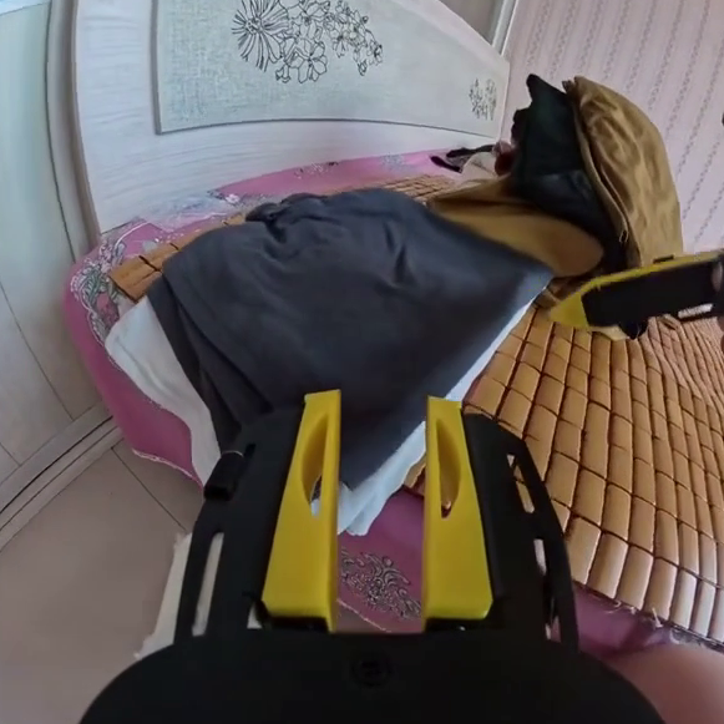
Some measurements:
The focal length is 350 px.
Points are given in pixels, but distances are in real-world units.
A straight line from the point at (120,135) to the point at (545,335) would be 59 centimeters long.
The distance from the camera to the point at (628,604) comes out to 15 centimeters.
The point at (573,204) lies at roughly 31 centimeters from the camera.
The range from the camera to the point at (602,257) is 32 centimeters.
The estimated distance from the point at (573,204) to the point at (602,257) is 7 centimeters.
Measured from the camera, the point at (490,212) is 36 centimeters away.
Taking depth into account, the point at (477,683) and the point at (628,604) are 22 centimeters apart.
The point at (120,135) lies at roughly 35 centimeters from the camera.
